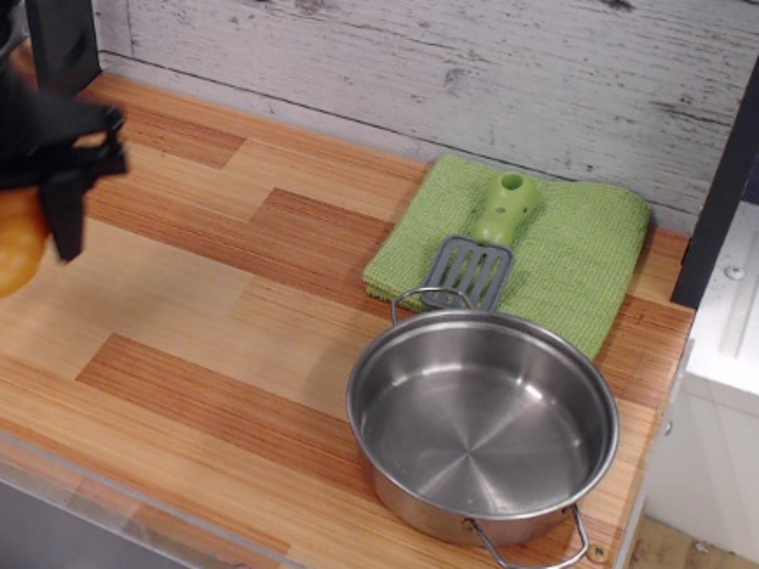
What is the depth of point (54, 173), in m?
0.395
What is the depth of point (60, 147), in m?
0.398
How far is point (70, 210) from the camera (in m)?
0.409
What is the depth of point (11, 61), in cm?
39.5
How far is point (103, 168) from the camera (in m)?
0.408
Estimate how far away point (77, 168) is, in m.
0.397
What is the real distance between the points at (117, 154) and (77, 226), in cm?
3.4
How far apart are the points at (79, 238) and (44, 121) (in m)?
0.053
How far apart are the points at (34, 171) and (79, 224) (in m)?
0.028
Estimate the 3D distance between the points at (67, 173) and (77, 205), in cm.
1.6
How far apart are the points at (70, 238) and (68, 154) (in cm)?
3.9
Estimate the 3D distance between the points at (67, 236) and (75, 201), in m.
0.021
